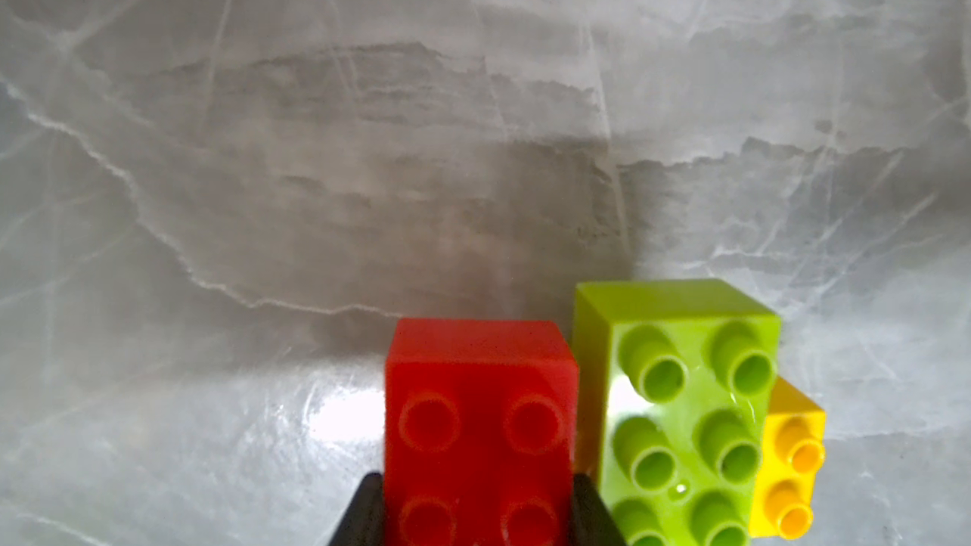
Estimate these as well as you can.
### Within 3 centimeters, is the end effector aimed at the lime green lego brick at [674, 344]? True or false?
False.

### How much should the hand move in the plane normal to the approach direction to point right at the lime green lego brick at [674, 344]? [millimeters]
Right: 38 millimeters, then up: 25 millimeters.

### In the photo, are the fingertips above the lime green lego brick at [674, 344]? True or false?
False.

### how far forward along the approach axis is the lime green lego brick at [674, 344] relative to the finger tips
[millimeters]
13 millimeters.

